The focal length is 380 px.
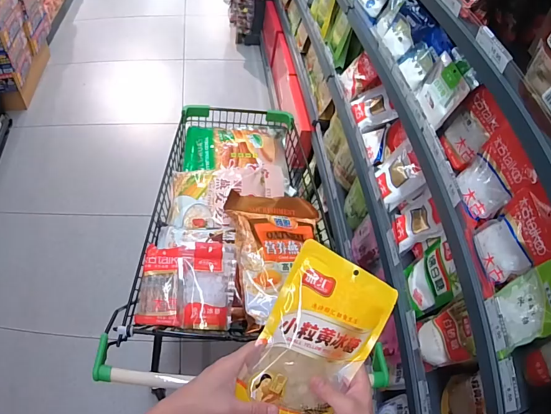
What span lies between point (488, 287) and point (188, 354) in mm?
1199

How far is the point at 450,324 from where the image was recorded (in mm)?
796

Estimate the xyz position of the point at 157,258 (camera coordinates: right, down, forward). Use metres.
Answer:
(-0.254, 0.116, 0.803)

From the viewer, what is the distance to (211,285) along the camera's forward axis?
31.65 inches

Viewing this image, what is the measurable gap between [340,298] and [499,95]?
1.482 feet

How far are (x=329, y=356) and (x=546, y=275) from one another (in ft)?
1.372

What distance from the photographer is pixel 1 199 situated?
1588 millimetres

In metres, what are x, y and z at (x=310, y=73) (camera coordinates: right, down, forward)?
(0.175, -0.611, 1.709)

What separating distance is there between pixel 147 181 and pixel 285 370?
1.566 metres

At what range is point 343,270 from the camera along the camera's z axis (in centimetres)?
48.4

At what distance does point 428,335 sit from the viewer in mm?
849

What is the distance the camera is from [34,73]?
196.6cm

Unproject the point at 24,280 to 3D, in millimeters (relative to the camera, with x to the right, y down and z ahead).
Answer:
(-1131, 371, 1472)

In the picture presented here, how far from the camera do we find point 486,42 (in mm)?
590

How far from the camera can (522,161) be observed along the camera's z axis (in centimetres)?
63.8

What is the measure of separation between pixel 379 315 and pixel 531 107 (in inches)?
16.06

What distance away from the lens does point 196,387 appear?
0.399 meters
